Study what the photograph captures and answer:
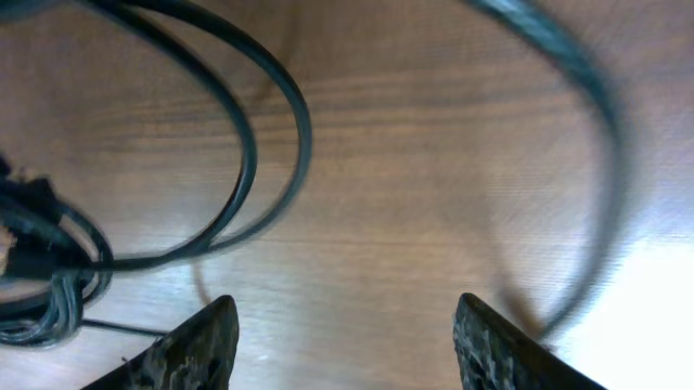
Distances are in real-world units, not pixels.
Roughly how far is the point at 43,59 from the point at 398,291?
1.088 feet

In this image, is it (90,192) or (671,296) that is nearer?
(671,296)

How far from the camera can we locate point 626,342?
192mm

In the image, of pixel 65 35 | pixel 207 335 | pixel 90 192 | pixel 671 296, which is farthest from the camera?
pixel 90 192

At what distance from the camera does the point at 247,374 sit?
0.303m

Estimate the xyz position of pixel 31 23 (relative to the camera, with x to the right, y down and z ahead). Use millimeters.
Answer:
(-246, -134, 275)

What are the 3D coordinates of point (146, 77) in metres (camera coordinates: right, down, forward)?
(-0.142, -0.084, 0.252)

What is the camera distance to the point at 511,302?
207mm

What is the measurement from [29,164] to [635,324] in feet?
1.579

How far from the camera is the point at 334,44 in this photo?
0.659ft

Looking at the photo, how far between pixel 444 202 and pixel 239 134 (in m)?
0.141

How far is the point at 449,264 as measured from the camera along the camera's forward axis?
0.214 m

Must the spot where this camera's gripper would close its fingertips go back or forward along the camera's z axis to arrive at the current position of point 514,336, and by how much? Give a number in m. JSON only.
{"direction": "back", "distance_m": 0.024}

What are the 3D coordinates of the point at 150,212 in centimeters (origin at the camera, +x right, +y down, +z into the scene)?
(-16.0, 1.6, 28.9)

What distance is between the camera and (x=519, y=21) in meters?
0.168

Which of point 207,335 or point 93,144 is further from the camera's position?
point 93,144

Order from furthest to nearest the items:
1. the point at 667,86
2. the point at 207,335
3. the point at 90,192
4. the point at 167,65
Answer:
the point at 90,192 → the point at 167,65 → the point at 667,86 → the point at 207,335

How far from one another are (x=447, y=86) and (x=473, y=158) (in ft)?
0.137

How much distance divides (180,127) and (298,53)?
0.354 feet

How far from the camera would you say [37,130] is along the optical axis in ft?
1.012

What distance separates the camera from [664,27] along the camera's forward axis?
15.1 centimetres

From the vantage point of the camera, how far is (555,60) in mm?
167

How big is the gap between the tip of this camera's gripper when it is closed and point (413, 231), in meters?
0.129

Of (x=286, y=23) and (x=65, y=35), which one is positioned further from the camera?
(x=65, y=35)

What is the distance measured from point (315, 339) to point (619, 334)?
7.56 inches

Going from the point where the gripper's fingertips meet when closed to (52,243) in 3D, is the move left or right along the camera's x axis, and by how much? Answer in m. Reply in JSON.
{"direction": "left", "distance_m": 0.141}

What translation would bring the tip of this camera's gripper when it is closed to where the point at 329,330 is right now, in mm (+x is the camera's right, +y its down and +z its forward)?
(-11, 67, 165)
